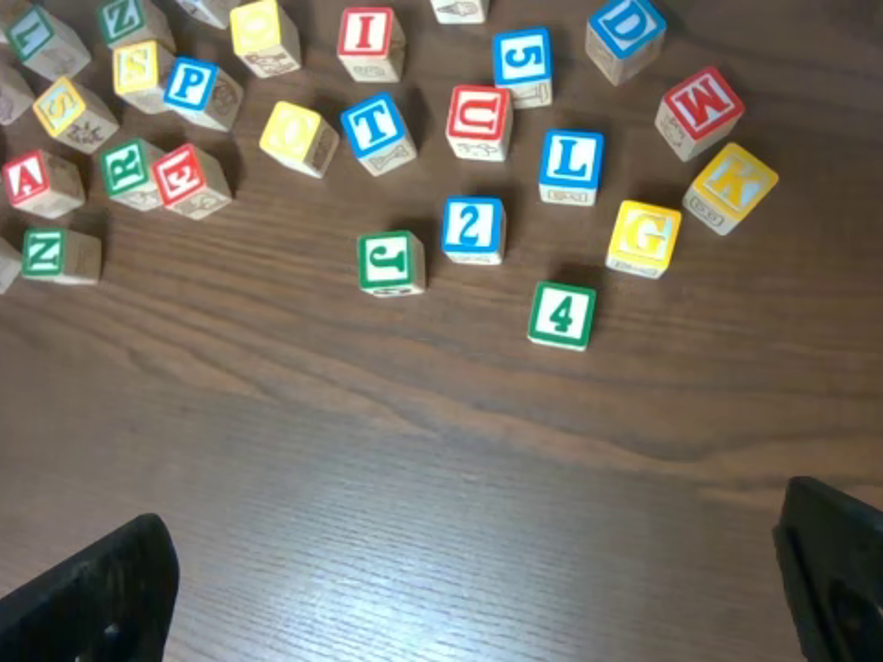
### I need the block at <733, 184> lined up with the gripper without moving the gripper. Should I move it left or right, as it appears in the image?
left

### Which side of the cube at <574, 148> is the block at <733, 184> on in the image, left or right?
right

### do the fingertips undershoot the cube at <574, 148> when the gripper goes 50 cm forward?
nope

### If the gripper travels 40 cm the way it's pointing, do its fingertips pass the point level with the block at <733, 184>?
yep

